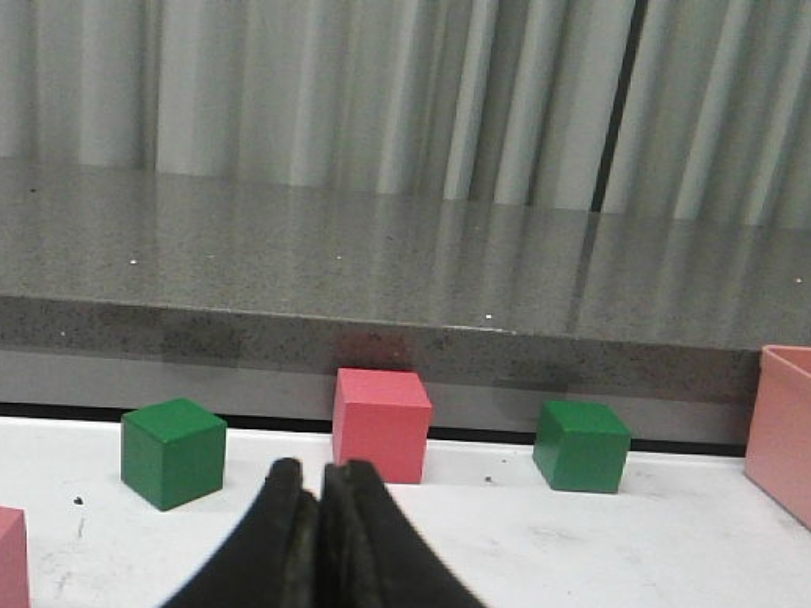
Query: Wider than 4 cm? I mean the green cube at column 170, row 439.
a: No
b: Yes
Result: b
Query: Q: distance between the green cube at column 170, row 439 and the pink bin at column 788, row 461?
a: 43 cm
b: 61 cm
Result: a
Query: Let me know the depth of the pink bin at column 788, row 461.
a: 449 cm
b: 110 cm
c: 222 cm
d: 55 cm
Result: d
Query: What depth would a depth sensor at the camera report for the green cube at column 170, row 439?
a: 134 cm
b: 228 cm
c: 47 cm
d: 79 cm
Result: c
